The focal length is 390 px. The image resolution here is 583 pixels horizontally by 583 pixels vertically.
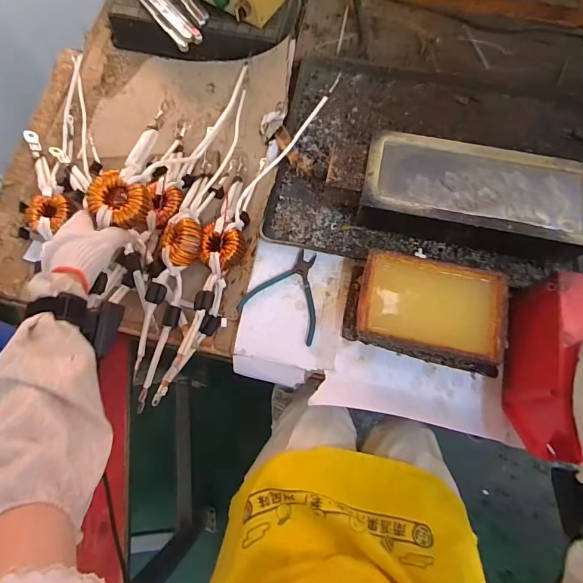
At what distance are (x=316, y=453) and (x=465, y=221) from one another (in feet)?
1.329

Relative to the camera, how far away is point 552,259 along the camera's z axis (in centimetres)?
61.9

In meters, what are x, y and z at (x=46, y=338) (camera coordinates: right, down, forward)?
(-0.248, 0.047, 0.392)

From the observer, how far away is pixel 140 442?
101.8cm

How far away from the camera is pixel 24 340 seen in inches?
15.58

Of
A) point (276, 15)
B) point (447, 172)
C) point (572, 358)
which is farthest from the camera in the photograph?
point (276, 15)

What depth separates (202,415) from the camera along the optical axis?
131.9cm

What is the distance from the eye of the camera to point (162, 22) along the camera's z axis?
736 mm

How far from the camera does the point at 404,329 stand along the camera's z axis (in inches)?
21.54

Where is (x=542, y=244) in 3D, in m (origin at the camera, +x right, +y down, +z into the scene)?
(0.392, -0.073, 0.606)

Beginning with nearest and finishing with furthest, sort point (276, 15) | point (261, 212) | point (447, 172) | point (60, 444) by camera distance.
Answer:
point (60, 444) → point (447, 172) → point (261, 212) → point (276, 15)

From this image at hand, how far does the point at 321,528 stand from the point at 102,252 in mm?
477

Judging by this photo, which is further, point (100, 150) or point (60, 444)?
point (100, 150)

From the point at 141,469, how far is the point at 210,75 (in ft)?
3.111

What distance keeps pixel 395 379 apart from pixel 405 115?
48.0cm

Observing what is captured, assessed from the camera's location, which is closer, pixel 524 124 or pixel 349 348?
pixel 349 348

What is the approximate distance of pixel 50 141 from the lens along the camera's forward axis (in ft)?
2.410

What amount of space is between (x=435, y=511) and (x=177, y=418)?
2.456ft

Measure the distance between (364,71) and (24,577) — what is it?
2.788 ft

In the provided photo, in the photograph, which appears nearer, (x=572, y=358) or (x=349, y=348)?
(x=572, y=358)

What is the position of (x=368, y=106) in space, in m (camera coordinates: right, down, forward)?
(0.145, -0.350, 0.731)

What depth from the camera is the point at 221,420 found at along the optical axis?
52.35 inches

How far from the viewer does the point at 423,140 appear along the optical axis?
606mm
